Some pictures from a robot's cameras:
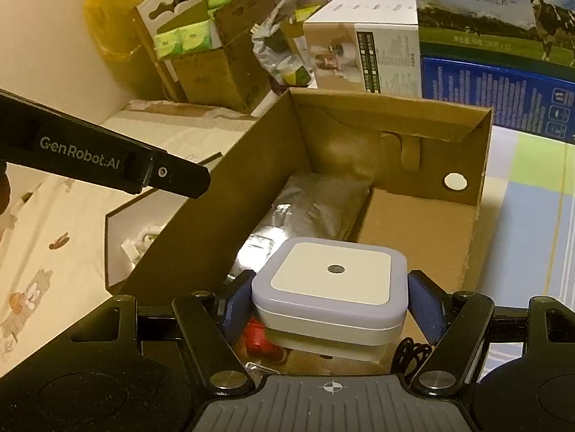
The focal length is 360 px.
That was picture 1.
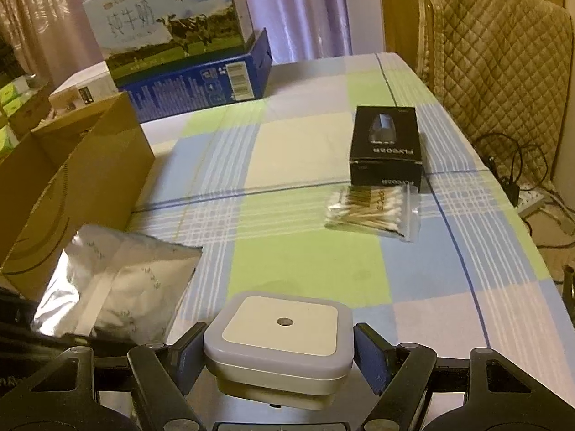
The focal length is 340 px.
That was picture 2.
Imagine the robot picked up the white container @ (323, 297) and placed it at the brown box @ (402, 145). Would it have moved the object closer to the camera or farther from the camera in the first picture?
farther
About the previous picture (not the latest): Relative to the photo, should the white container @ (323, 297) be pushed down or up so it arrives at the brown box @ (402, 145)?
up
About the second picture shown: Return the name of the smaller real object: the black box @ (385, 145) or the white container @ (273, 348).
white container
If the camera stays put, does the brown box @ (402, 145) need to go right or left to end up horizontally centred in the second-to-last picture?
left
